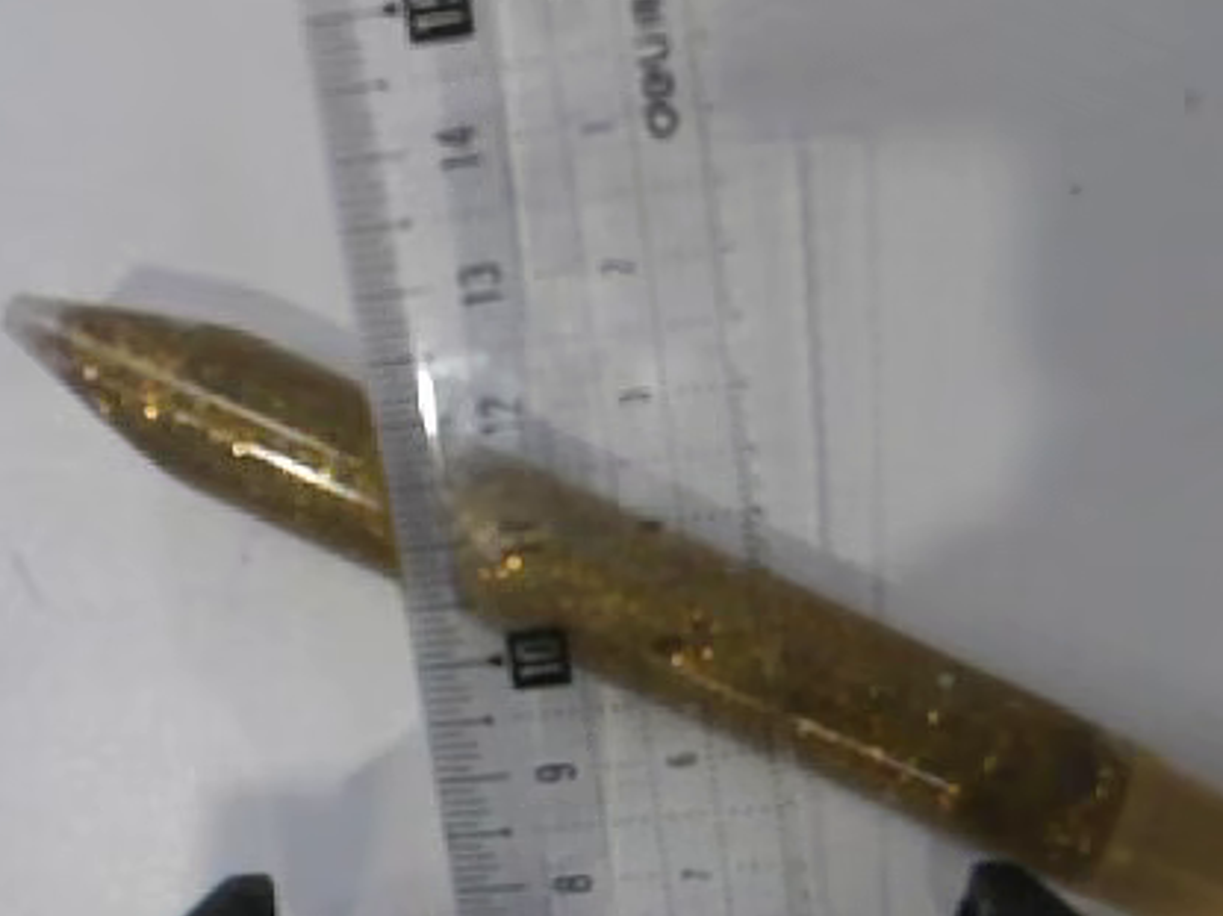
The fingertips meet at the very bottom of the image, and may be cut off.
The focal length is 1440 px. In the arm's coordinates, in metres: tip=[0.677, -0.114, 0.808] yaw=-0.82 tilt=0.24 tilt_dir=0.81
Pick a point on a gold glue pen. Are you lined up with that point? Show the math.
Gold glue pen: at (738, 649)
Where the gripper would land: (610, 888)
Offset right in the image ≈ 0.011 m
Offset up in the image ≈ 0.022 m
Image right, in the arm's axes = (cos(yaw), sin(yaw)) = (cos(-0.82), sin(-0.82)) = (0.682, -0.731)
Image up, in the arm's axes = (-sin(yaw), cos(yaw)) = (0.731, 0.682)
Move = offset right × image right + offset up × image up = 0.011 × (0.682, -0.731) + 0.022 × (0.731, 0.682) = (0.024, 0.007) m
Target = tip + move = (0.677, -0.114) + (0.024, 0.007) = (0.701, -0.107) m
Distance to move = √(0.024² + 0.007²) = 0.025 m
Lined up (within 0.02 m)? 0.025 ≥ 0.02, so no
